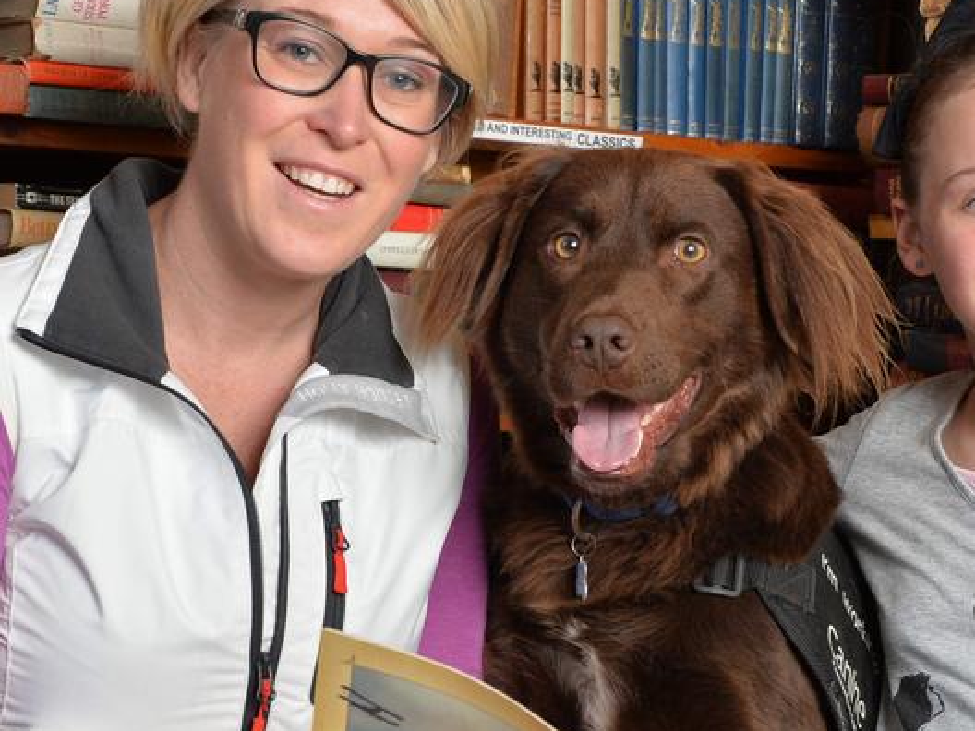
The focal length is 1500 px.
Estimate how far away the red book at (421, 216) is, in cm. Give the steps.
Edges: (395, 218), (441, 221)
True span ≈ 8.4 cm
Span in the image = √((441 - 395)² + (221 - 218)²) = 46 px
Depth = focal length × true span / span in the image = 1500 × 8.4 / 46 = 273.9 cm
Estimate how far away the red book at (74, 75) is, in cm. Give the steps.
Edges: (0, 68), (133, 81)
True span ≈ 20.4 cm
Span in the image = √((133 - 0)² + (81 - 68)²) = 134 px
Depth = focal length × true span / span in the image = 1500 × 20.4 / 134 = 228.4 cm
